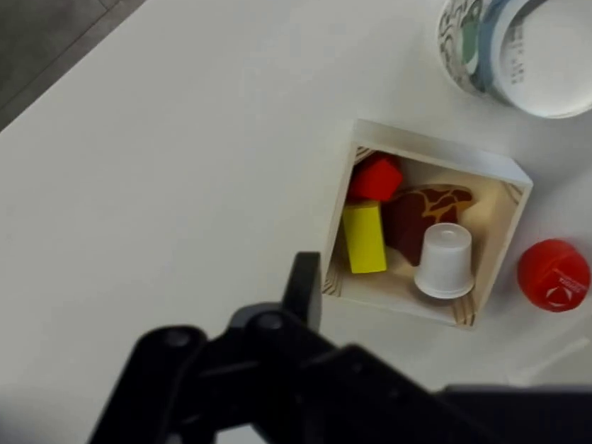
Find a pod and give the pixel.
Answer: <445, 260>
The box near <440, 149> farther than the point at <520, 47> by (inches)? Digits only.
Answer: 6.0
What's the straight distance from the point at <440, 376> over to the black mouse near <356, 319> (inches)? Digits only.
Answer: No black mouse in view
